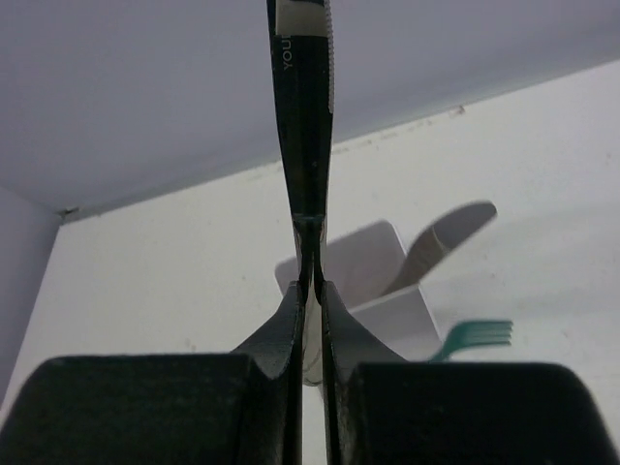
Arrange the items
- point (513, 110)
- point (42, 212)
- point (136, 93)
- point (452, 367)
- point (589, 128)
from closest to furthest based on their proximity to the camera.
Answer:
point (452, 367), point (589, 128), point (513, 110), point (136, 93), point (42, 212)

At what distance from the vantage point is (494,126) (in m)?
0.425

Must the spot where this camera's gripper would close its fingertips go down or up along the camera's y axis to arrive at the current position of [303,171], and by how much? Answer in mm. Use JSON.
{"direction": "up", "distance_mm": 38}

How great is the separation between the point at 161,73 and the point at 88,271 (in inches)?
12.43

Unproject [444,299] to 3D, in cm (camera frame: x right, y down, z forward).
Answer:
(12.0, 5.8, 36.0)

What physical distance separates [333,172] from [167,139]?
247 mm

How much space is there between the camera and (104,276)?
547 millimetres

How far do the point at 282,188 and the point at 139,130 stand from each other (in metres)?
0.216

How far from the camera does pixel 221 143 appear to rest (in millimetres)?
551

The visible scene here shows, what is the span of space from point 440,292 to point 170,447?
0.361m

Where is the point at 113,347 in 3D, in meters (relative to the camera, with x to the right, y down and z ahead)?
(-0.260, 0.139, 0.482)

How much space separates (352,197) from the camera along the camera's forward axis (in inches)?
17.78

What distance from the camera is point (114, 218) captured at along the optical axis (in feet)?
1.968

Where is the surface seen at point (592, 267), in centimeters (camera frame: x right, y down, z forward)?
(23.8, 2.5, 32.6)

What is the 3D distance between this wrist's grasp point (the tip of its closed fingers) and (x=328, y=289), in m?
0.015

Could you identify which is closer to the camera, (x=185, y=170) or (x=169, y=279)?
(x=169, y=279)

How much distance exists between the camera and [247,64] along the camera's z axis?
43.7 cm

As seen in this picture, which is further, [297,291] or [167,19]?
[167,19]

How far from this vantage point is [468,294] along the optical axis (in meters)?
0.355

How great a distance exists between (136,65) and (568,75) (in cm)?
48.8

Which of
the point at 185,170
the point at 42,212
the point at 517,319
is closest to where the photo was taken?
the point at 517,319

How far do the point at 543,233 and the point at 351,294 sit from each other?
205mm

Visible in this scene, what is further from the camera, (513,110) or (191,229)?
(191,229)

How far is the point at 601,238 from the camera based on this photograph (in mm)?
334

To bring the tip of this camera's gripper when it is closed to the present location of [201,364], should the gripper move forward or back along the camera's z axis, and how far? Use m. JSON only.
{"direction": "back", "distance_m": 0.115}

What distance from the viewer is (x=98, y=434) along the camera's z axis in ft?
0.099

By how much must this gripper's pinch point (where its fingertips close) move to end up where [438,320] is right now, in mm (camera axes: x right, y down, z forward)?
(113, 58, 204)
